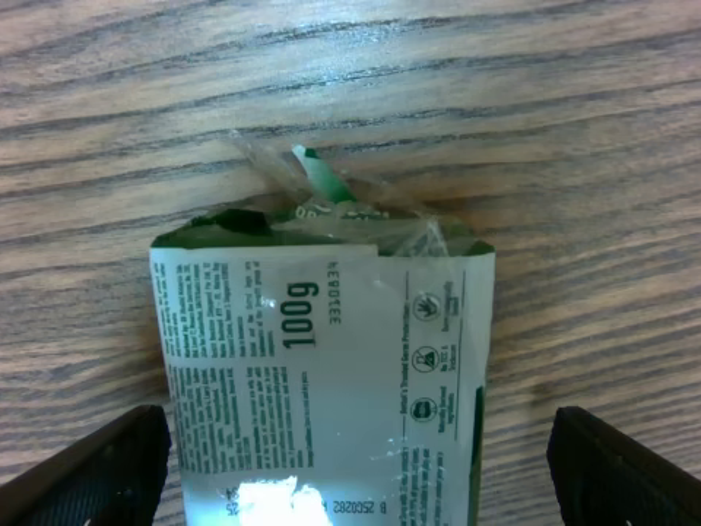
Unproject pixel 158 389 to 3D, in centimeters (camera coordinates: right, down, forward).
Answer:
(-4.3, 2.9, 10.7)

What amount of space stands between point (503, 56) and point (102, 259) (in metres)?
0.09

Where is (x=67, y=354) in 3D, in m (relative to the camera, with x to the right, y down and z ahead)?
(-0.063, 0.020, 0.105)

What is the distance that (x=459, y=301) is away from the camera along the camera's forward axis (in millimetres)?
73

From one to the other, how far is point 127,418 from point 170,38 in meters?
0.07

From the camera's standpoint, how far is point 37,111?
9.5 centimetres

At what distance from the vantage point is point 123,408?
0.11 m

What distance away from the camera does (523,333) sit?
0.11 m

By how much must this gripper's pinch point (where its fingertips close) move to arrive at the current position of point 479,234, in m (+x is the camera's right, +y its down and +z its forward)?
(0.027, -0.041, 0.006)

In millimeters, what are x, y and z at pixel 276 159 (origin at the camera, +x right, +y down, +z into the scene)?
(-15, -21, 97)

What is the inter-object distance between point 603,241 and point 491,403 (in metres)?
0.04

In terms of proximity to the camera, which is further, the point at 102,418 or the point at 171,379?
the point at 102,418

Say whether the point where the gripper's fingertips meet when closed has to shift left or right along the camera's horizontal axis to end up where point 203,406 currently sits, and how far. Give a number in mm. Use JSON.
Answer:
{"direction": "left", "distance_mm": 24}

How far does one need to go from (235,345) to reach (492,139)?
6.5cm

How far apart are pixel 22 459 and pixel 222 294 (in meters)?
0.08

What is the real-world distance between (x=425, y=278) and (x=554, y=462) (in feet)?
0.17

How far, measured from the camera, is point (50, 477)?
6.5cm

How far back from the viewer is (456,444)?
78mm

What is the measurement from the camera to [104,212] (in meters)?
0.10

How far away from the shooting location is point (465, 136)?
97mm

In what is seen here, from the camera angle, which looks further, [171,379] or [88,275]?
[88,275]

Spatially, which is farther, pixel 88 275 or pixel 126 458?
pixel 88 275

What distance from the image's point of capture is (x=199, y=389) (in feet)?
0.25

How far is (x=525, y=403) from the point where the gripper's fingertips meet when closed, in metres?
0.04
